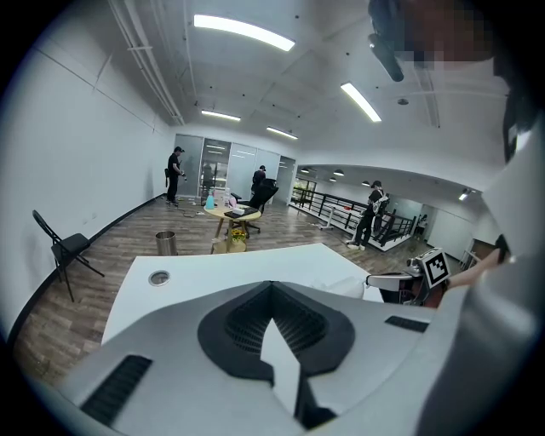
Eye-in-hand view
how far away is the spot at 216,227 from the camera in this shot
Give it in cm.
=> 246 cm.
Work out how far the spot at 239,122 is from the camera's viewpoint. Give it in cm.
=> 435 cm.
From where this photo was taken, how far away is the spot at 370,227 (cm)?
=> 244 cm.
